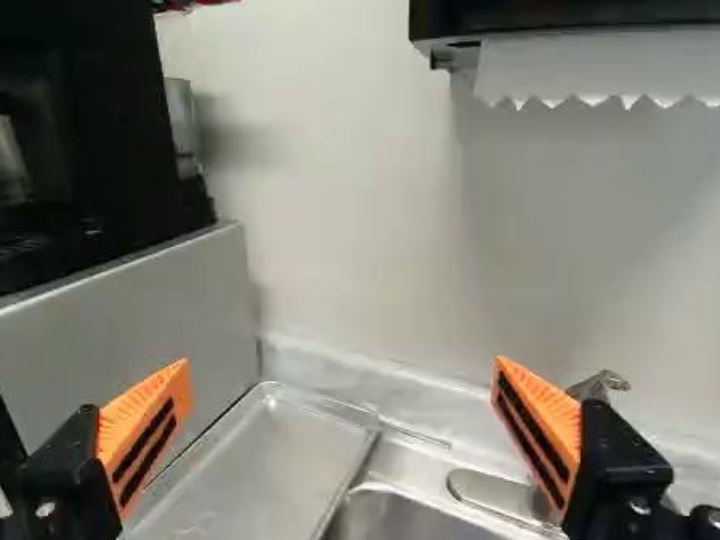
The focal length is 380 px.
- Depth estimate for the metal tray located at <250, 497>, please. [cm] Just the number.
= 49.6
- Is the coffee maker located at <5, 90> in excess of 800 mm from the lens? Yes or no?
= no
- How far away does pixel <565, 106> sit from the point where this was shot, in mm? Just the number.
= 439
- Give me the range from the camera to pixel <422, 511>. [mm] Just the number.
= 509
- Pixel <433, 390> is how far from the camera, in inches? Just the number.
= 23.5
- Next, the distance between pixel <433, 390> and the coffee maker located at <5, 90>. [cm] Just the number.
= 63.9
